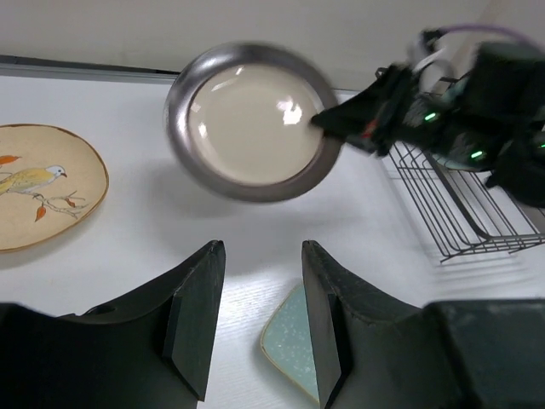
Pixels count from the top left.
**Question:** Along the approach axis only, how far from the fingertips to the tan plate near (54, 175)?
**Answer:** 23.1cm

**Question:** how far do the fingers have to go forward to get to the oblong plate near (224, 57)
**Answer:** 33.0cm

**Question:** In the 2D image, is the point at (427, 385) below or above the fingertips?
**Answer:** Below

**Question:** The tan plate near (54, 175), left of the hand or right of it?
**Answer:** Left

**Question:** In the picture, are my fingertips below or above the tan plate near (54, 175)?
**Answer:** Below

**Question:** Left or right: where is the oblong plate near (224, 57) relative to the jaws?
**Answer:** Left

